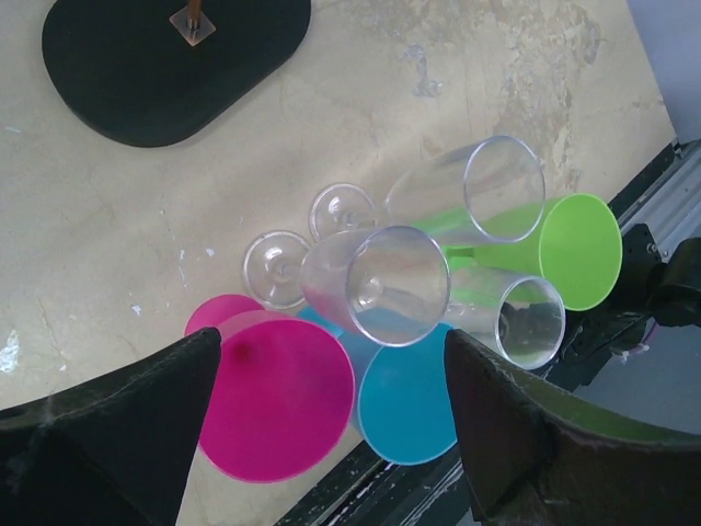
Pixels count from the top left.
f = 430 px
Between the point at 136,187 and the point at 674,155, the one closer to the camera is the point at 136,187.
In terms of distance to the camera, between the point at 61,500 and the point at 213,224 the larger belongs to the point at 213,224.
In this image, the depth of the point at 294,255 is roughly 38 cm.
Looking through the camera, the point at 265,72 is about 36 cm away.
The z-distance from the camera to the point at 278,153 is 38 cm.
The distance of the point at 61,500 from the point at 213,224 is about 30 cm.
